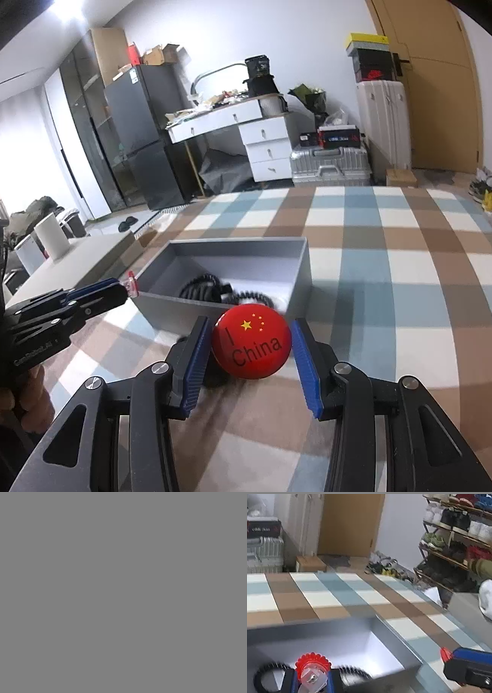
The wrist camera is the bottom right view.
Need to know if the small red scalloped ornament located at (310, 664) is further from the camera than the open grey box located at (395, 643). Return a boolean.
false

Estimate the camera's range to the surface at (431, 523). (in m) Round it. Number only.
1.58

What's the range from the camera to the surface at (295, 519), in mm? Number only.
1448

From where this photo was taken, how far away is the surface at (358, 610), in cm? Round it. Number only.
43

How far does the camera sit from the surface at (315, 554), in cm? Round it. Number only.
168

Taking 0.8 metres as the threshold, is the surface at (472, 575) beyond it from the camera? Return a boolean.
true

